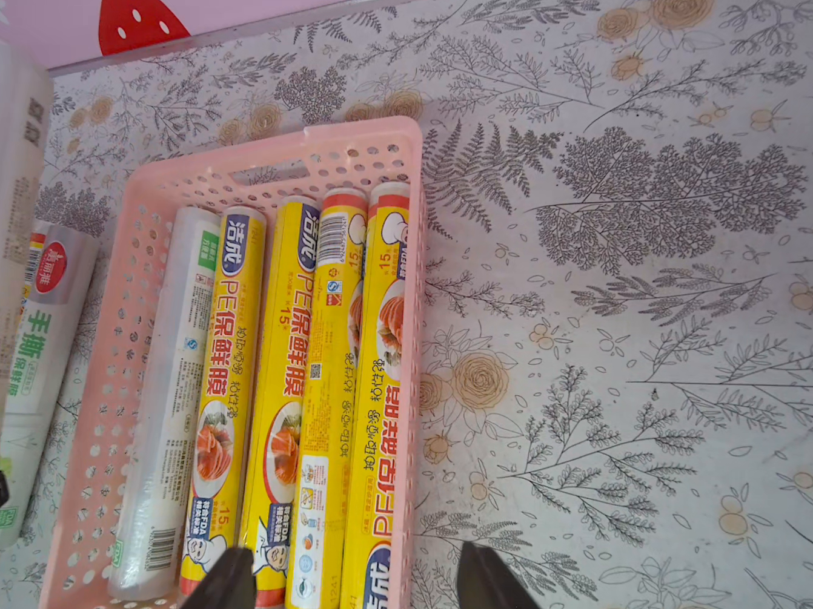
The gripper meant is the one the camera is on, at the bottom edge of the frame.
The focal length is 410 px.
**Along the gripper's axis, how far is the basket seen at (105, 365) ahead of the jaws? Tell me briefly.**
About 0.226 m.

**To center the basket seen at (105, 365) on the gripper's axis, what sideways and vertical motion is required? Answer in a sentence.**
It's 0.203 m to the left and 0.075 m down.

